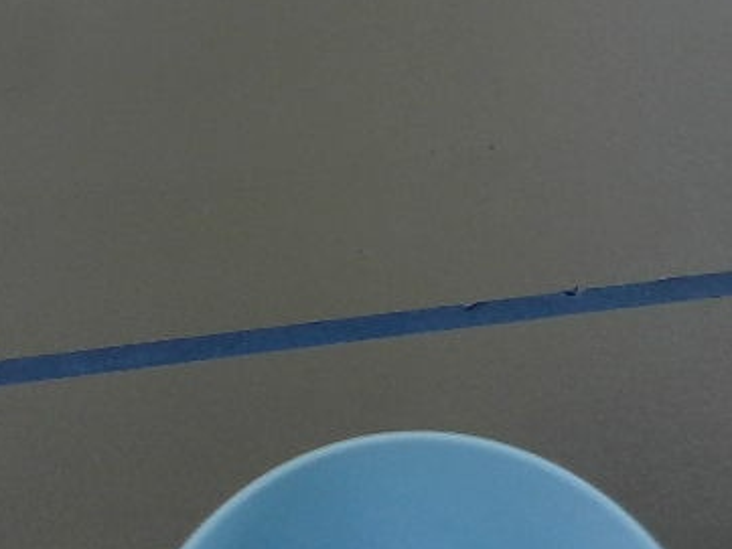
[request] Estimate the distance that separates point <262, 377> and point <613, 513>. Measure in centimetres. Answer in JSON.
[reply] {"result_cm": 13.1}
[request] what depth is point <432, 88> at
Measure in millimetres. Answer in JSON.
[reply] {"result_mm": 370}
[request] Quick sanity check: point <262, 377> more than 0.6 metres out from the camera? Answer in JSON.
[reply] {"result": false}
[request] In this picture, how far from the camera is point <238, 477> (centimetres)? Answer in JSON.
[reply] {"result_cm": 24.7}
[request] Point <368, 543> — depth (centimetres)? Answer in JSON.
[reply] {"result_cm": 17.0}
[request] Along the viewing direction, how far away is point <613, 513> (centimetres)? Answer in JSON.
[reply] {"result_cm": 15.9}
